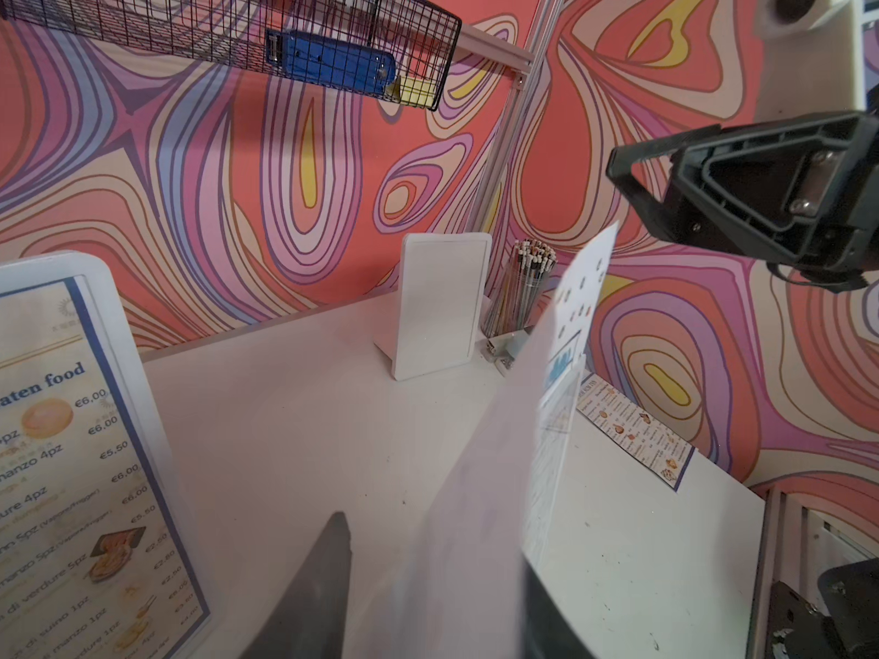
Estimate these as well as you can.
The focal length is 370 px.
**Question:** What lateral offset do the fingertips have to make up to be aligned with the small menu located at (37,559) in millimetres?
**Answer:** left 192

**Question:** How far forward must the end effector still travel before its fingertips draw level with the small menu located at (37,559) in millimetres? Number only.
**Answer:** 55

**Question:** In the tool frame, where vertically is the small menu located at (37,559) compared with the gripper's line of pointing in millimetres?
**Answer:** down 98

